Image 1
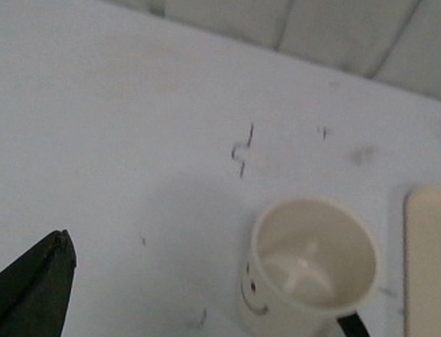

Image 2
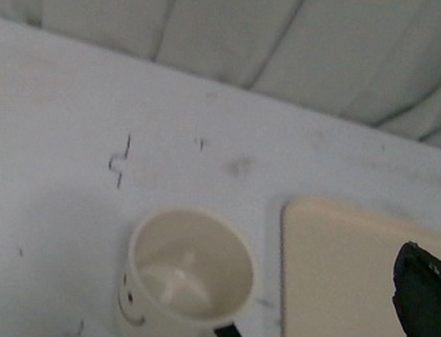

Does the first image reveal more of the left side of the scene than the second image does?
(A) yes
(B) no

A

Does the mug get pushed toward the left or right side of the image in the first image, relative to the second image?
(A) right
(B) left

A

